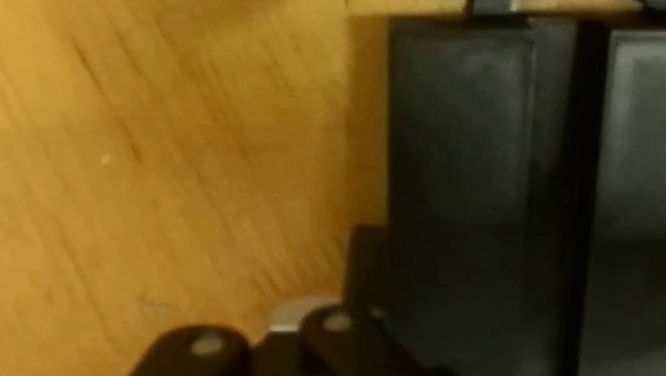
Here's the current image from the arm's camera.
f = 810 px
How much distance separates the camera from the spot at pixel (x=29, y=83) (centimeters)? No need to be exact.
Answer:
I'd estimate 15 cm.
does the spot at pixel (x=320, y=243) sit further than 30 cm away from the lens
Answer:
no
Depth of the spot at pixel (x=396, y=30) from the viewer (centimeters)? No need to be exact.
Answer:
The spot at pixel (x=396, y=30) sits about 13 cm away.
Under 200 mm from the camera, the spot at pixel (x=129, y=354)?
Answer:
yes
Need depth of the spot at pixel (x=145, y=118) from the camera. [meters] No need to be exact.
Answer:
I'd say 0.16 m.
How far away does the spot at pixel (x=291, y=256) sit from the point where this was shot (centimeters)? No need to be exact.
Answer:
17 cm from the camera.
